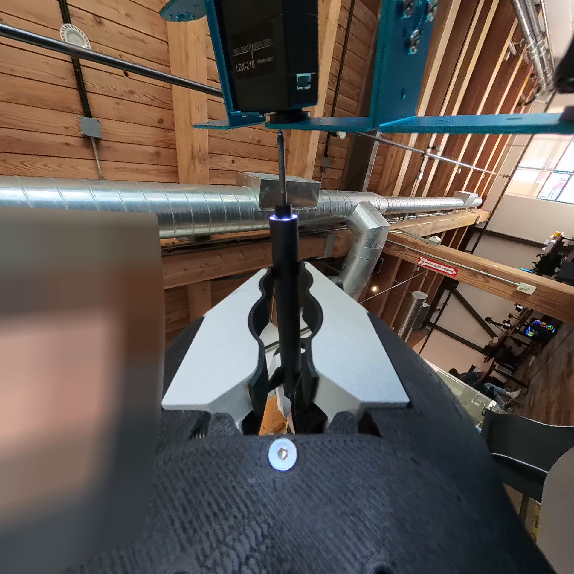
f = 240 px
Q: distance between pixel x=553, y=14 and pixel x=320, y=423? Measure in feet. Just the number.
28.6
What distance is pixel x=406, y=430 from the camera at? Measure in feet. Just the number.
0.2
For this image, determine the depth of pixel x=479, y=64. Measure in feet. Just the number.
14.9
